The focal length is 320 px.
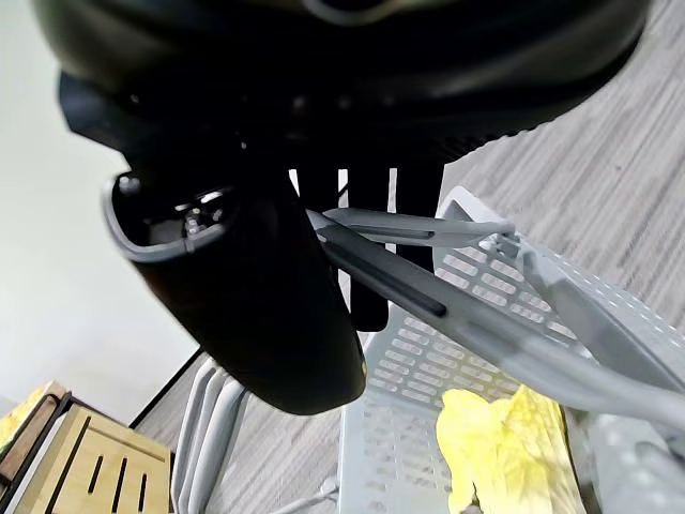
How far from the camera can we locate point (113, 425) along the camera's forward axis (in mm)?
1335

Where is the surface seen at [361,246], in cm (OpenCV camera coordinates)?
(0.5, -0.5, 8.5)

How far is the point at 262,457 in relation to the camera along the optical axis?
1130 millimetres

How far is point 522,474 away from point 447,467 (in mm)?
84

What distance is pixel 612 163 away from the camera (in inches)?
38.21

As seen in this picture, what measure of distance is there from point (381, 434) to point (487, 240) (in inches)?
8.01

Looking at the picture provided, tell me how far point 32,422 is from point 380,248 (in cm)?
145.4

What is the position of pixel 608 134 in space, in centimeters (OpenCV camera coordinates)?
(87.9, -43.1, 106.3)

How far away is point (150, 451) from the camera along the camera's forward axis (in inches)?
53.60

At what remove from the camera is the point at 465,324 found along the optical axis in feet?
0.264

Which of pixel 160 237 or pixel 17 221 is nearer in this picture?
pixel 160 237

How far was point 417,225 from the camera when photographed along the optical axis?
106 mm

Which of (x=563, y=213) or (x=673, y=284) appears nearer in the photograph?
(x=673, y=284)

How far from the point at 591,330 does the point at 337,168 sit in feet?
0.377

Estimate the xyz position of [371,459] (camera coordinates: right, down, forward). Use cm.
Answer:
(2.6, 16.5, 27.5)

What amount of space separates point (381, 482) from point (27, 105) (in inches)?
81.55

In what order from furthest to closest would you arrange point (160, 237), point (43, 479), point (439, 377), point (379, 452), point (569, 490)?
point (43, 479) > point (439, 377) > point (379, 452) > point (569, 490) > point (160, 237)

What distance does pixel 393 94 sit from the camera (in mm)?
53

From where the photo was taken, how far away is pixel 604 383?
0.074 meters

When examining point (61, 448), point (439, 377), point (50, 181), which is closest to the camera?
point (439, 377)

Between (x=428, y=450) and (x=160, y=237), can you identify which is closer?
(x=160, y=237)

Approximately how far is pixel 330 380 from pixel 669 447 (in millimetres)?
210

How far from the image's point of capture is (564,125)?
4.136ft
